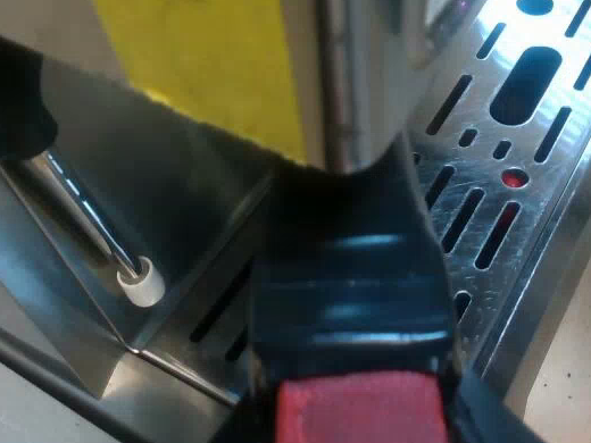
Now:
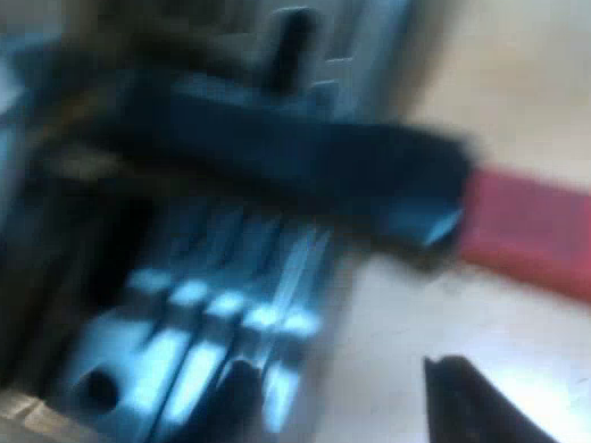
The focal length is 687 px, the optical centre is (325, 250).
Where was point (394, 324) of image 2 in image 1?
[586, 368]
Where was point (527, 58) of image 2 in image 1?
out of view
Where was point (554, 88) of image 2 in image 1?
out of view
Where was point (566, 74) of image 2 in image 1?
out of view
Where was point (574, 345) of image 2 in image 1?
out of view
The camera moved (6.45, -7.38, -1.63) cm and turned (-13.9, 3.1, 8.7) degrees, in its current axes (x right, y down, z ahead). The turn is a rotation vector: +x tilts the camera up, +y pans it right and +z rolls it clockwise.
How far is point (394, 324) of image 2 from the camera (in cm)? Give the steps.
Same point in image 1: (586, 368)
Lens distortion: small
Corrected for the turn = (586, 368) rotated by (13.9, -3.1, -8.7) degrees = (545, 163)
Shift in y = 163 - 324 = -161 px
Pixels from centre = 163 - 250 = -87 px
Depth = (focal length × move down - pixels from centre × move ahead) / shift = (687 × (-7.38) - (-87) × (-1.63)) / (-161) = (-5070.06 - 141.81) / (-161) = -5211.87 / (-161) = 32.4 cm
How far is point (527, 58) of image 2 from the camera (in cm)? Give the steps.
Same point in image 1: out of view, so can't triangulate
Estimated depth ≈ 36.5 cm
